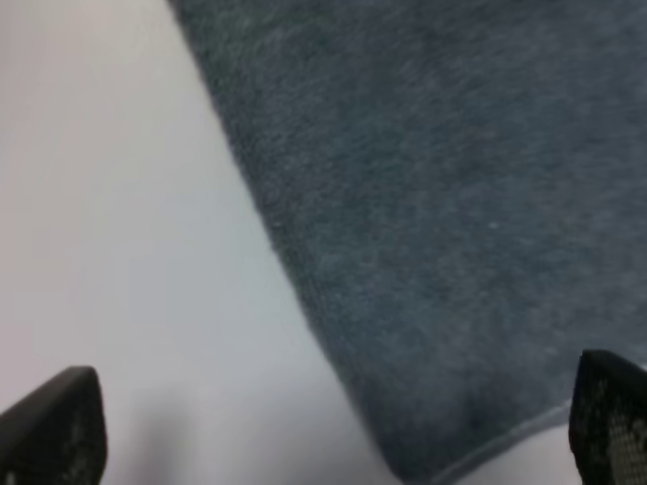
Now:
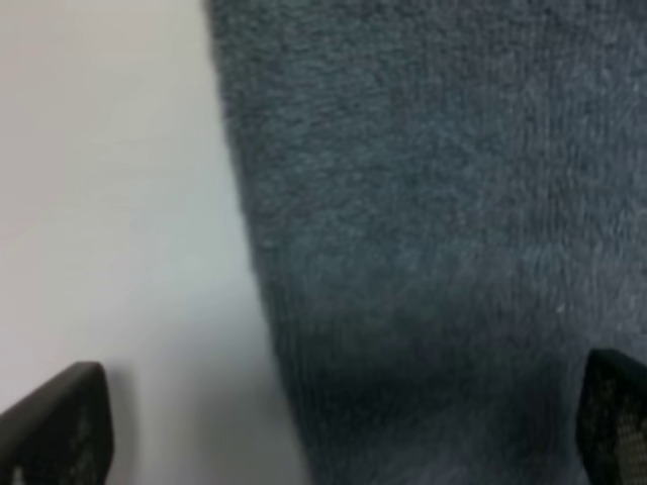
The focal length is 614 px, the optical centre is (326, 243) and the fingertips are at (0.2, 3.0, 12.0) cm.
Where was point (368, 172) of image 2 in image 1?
[335, 160]
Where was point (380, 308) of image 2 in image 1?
[368, 253]
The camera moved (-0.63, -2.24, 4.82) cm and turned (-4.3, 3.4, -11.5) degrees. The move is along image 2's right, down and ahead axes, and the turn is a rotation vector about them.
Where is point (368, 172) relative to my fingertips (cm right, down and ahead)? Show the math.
Same point in image 1: (335, 160)
Lens distortion: small
Without the rotation = (335, 160) rotated by (4.3, -3.4, 11.5) degrees = (320, 113)
Shift in y = 113 - 172 = -59 px
Pixels from centre = 113 - 243 = -130 px
Depth = (focal length · move down - pixels from centre · move ahead) / shift = (614 · (-2.24) - (-130) · 4.82) / (-59) = (-1375.36 - (-626.6)) / (-59) = -748.76 / (-59) = 12.7 cm
Right of the camera = (x - centre x) · depth / focal length = (368 - 326) · 12.7 / 614 = 0.9 cm
Down from the camera = (y - centre y) · depth / focal length = (172 - 243) · 12.7 / 614 = -1.5 cm
From the fingertips = (right, down, depth) - fingertips = (0.9, -1.5, 12.7) - (0.2, 3.0, 12.0) = (0.7, -4.5, 0.7) cm
Would the fingertips close on that exact spot? no
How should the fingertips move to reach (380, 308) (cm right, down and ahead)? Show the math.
Same point in image 1: (368, 253)
Lens distortion: small
Without the rotation = (368, 253) rotated by (4.3, -3.4, 11.5) degrees = (334, 212)
Shift in y = 212 - 308 = -96 px
Pixels from centre = 212 - 243 = -31 px
Depth = (focal length · move down - pixels from centre · move ahead) / shift = (614 · (-2.24) - (-31) · 4.82) / (-96) = (-1375.36 - (-149.42)) / (-96) = -1225.94 / (-96) = 12.8 cm
Right of the camera = (x - centre x) · depth / focal length = (380 - 326) · 12.8 / 614 = 1.1 cm
Down from the camera = (y - centre y) · depth / focal length = (308 - 243) · 12.8 / 614 = 1.4 cm
From the fingertips = (right, down, depth) - fingertips = (1.1, 1.4, 12.8) - (0.2, 3.0, 12.0) = (0.9, -1.6, 0.8) cm
Would the fingertips close on that exact spot? maybe
